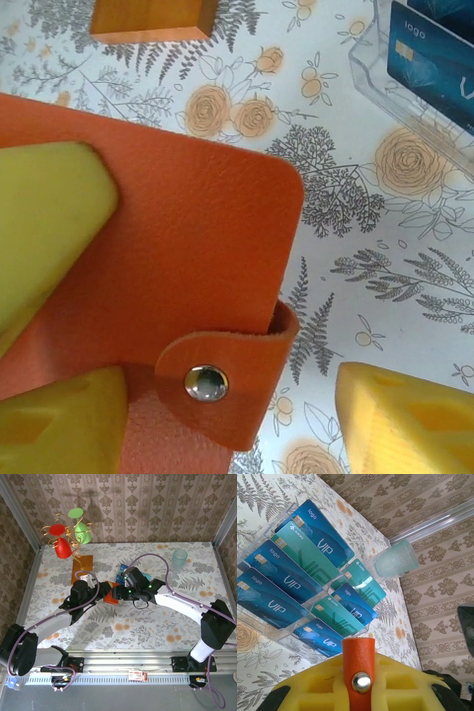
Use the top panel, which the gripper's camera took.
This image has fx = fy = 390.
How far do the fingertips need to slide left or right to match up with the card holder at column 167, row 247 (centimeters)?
1.4 centimeters to the left
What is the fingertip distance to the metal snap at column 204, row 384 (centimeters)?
1.3 centimeters
